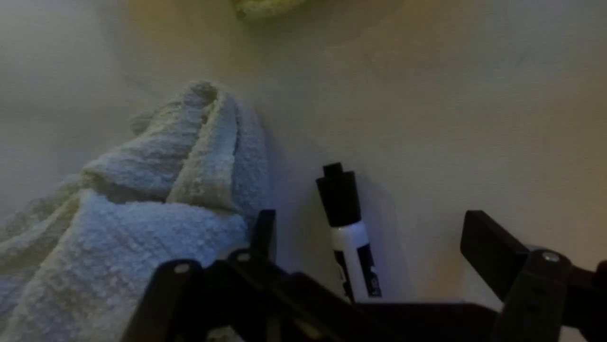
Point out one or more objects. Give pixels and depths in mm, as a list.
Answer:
- marker [353, 247]: 155 mm
- white-grey cloth [180, 190]: 137 mm

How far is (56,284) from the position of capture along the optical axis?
118 mm

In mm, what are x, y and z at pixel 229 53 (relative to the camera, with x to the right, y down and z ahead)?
(-38, -59, 173)

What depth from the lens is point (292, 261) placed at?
0.571 ft

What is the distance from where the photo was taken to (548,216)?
161 millimetres

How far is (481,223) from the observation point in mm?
143

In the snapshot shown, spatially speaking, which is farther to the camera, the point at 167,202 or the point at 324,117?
the point at 324,117

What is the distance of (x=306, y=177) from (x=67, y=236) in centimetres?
9.9

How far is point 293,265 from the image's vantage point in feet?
0.571

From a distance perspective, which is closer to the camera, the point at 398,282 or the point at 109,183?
the point at 109,183

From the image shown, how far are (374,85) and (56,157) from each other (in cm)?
16.9

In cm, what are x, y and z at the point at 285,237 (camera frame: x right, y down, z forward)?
(-1.0, 3.2, 17.4)

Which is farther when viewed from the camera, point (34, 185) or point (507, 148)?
point (34, 185)

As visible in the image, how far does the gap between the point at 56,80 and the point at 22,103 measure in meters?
0.023

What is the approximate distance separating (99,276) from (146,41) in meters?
0.118

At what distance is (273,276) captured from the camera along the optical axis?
100mm

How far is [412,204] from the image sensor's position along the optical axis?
0.167 metres

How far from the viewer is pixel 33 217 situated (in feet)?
0.488
